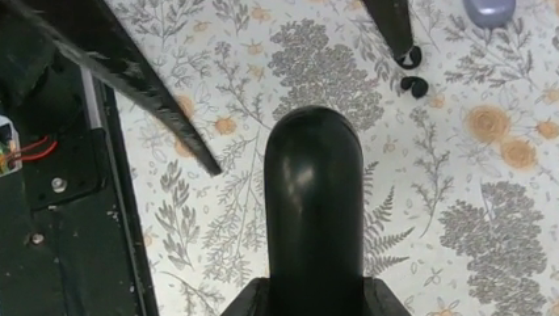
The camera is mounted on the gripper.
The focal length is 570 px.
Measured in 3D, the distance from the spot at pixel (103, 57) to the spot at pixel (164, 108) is 0.026 metres.
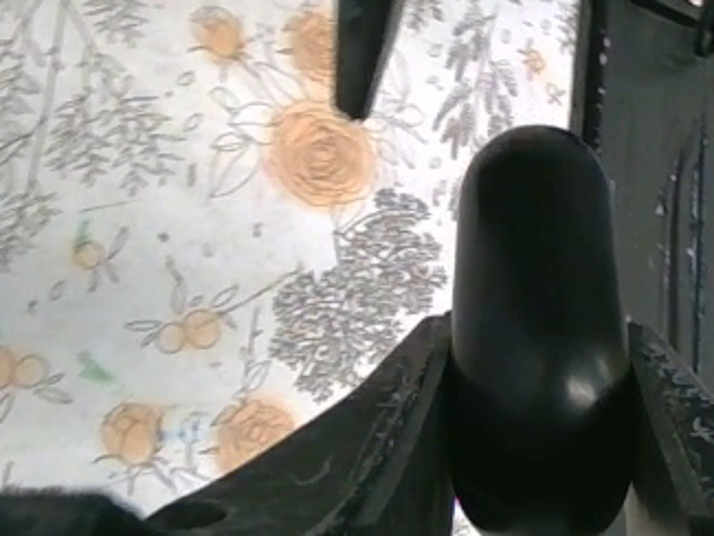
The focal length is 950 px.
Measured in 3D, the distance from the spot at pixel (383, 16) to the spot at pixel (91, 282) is 0.212 metres.
